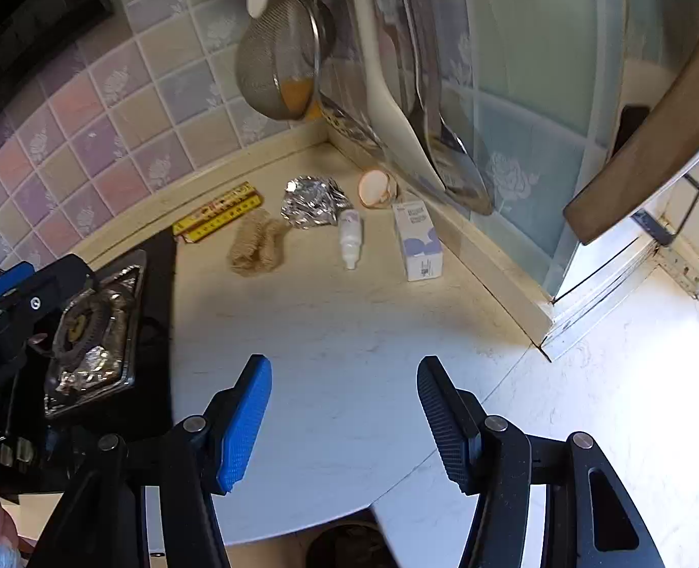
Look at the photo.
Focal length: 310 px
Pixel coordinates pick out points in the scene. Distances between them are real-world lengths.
What's the straight distance from the spot at pixel (313,290) over to the spot at pixel (441,288)? A rough figure will do. Reply in plain English.
Straight-line distance, the spot at pixel (313,290) to the spot at pixel (441,288): 0.13 metres.
Find the depth of the spot at pixel (313,290). A rough figure will do. Use a full sentence.
The spot at pixel (313,290) is at a depth of 0.33 metres.
Need depth of the spot at pixel (214,258) from the camera. A rough figure will do. Use a full sentence.
The spot at pixel (214,258) lies at roughly 0.40 metres from the camera.
So how far away from us is the spot at pixel (155,354) in this picture? A rough figure will do. Tell me briefly.
The spot at pixel (155,354) sits 0.31 metres from the camera.
